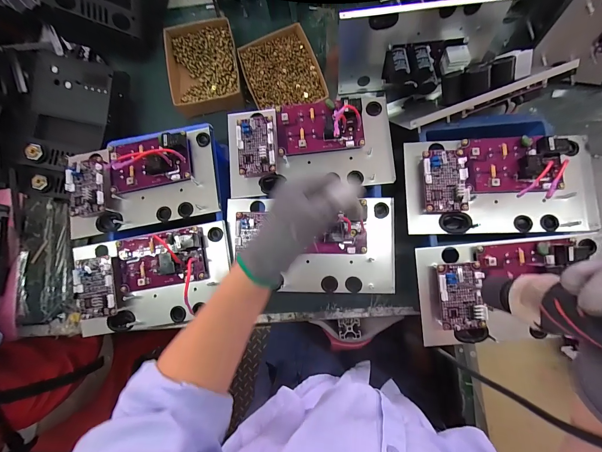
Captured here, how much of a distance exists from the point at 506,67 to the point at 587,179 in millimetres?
204

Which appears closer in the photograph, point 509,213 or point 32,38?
point 509,213

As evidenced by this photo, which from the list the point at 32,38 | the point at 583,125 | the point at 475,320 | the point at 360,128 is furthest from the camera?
the point at 32,38

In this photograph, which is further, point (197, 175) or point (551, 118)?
point (551, 118)

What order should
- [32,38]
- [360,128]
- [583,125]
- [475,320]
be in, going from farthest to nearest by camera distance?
[32,38] → [583,125] → [360,128] → [475,320]

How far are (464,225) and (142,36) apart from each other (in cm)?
72.7

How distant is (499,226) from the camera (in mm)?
418

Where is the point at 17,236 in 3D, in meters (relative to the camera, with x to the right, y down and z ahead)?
(-0.602, 0.023, 0.615)

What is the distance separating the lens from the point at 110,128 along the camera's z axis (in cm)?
56.9

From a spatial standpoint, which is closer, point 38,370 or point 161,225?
point 161,225

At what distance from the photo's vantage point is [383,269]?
433 mm

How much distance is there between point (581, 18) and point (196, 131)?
0.643 metres

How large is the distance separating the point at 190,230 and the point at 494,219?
0.466 m

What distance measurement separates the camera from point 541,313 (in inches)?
7.68

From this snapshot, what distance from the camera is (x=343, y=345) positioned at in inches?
21.38

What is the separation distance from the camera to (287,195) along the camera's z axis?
0.271 meters

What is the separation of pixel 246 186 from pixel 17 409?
71.8cm

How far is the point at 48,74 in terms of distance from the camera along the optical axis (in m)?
0.567

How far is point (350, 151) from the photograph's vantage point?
1.509 feet

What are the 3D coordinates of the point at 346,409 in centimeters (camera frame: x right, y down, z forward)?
(4.9, 19.6, 29.9)

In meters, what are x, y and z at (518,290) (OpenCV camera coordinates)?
(0.168, 0.050, 0.215)

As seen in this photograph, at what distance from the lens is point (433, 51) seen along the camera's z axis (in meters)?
0.518

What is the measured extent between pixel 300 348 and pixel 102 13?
0.773 meters
